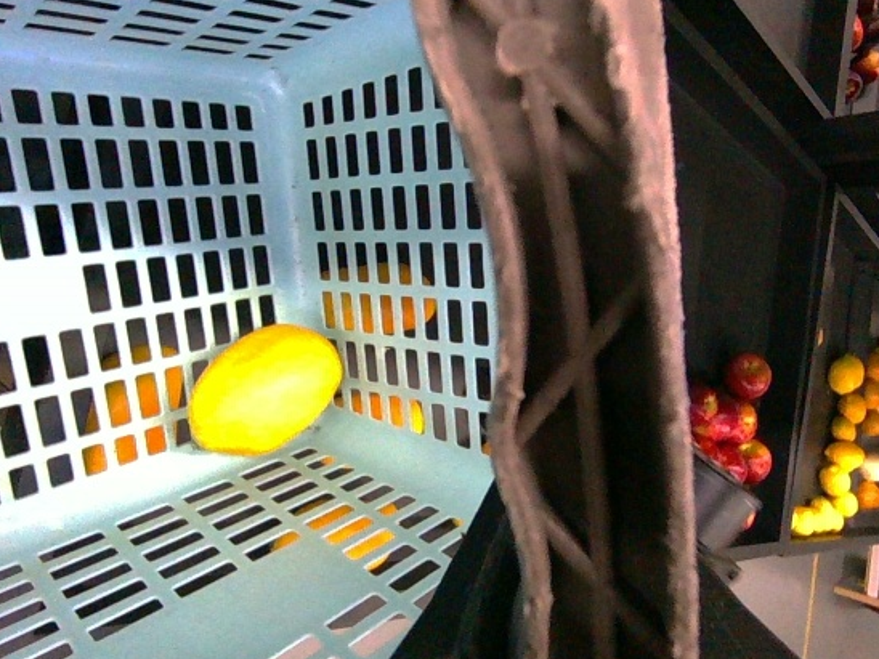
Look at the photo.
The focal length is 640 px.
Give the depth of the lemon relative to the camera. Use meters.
0.307 m
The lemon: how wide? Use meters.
0.056 m
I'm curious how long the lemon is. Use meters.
0.081 m
